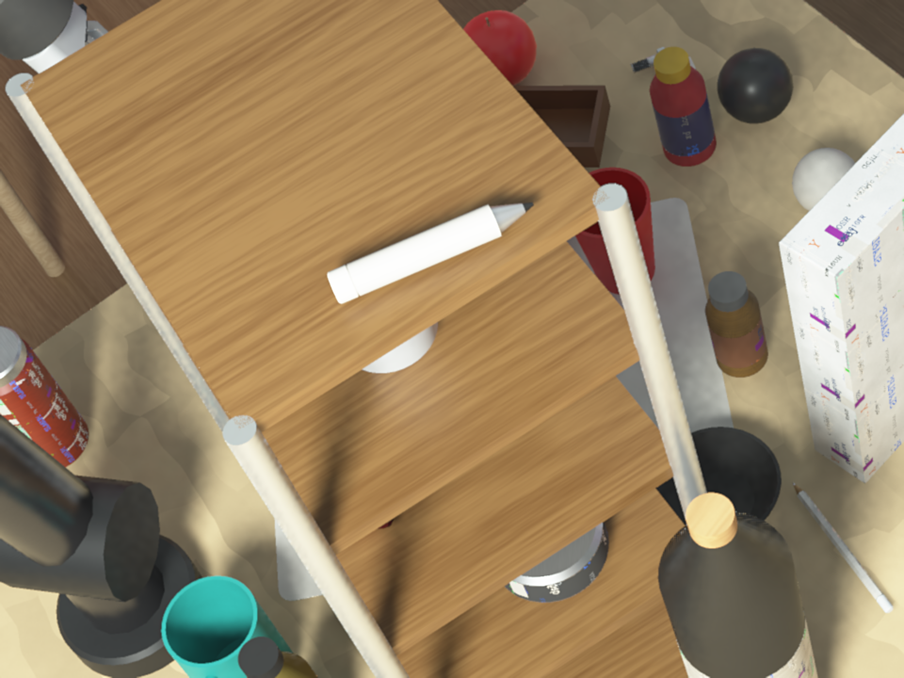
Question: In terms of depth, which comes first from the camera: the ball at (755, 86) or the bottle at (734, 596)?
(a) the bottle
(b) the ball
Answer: a

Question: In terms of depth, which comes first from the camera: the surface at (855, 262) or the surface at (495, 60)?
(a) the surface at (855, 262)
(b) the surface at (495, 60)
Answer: a

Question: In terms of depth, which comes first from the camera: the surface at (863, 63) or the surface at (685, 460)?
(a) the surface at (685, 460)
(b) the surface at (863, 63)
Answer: a

